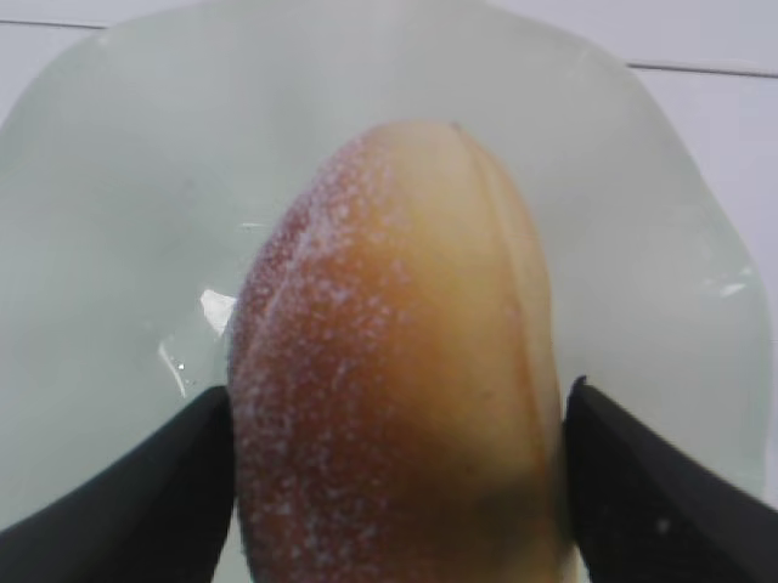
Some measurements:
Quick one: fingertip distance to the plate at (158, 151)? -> 0.104 m
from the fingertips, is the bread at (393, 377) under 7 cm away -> yes
